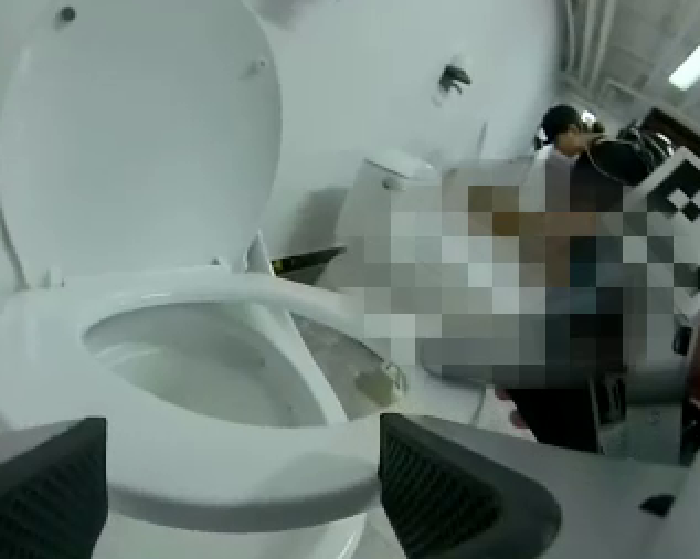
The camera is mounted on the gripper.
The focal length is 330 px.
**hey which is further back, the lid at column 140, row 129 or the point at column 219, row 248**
The farther one is the point at column 219, row 248.

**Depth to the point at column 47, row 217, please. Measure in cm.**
Around 25.9 centimeters.

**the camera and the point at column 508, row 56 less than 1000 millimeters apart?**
no

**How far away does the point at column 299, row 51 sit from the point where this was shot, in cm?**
It's 77.4 centimeters away.

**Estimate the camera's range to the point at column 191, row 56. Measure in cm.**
Maybe 31.5 centimeters.

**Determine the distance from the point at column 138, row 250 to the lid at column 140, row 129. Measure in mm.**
My estimate is 156 millimeters.

